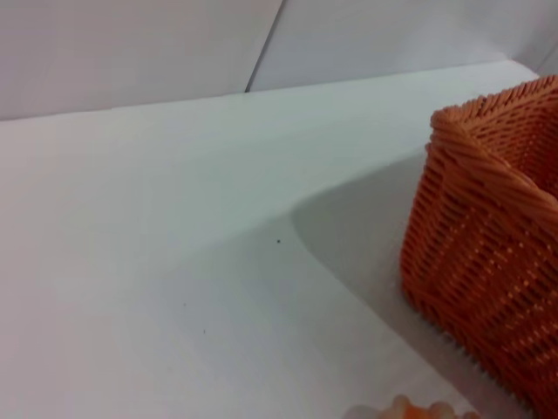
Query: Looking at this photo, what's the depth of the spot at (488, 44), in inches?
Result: 27.6 inches
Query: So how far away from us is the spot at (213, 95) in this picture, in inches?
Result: 14.8 inches
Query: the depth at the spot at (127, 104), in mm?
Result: 323 millimeters
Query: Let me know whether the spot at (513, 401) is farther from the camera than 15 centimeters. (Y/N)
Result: Y
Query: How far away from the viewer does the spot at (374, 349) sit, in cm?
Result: 25.3 centimeters
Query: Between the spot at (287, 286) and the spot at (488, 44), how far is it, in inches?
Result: 22.7 inches
